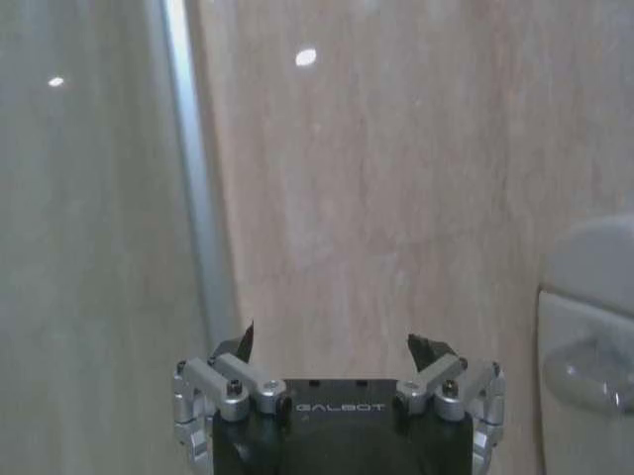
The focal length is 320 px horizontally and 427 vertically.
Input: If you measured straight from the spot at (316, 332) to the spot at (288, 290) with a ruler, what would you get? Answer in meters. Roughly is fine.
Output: 0.05 m
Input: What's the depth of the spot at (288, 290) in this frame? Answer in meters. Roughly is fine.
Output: 0.40 m
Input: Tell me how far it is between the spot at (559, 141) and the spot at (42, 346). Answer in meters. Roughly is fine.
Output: 0.68 m
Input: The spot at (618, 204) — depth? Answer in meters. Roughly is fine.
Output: 0.40 m
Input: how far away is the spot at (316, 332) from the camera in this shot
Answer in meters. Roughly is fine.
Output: 0.39 m
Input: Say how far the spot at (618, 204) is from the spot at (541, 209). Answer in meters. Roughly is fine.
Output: 0.10 m
